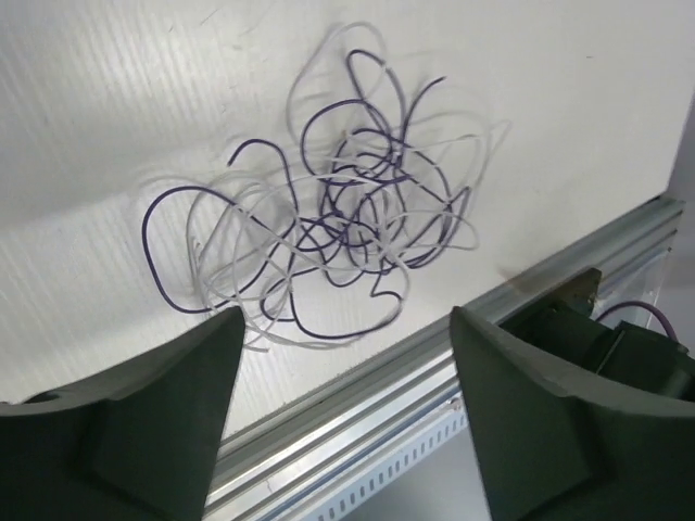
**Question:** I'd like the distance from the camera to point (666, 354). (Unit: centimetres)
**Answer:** Roughly 35 cm from the viewpoint.

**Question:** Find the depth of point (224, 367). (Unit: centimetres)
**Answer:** Point (224, 367) sits about 13 cm away.

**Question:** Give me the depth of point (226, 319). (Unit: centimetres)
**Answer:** Roughly 13 cm from the viewpoint.

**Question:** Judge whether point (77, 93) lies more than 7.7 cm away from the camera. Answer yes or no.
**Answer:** yes

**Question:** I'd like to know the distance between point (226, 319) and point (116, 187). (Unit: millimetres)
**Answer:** Estimated: 103 mm.

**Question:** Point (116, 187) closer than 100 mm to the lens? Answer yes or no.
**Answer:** no

